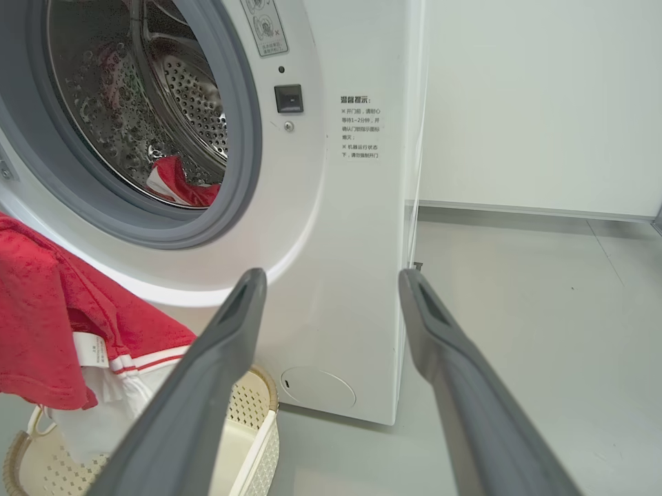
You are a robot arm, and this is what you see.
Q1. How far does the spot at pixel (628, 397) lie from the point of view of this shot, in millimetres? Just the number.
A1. 439

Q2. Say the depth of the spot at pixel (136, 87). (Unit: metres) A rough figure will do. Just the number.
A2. 0.54

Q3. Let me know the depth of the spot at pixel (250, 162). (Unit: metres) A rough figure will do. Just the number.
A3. 0.27

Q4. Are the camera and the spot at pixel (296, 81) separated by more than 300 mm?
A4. No.

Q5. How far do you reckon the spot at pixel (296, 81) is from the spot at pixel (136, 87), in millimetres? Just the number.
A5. 441

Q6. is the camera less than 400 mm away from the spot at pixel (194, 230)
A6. Yes.

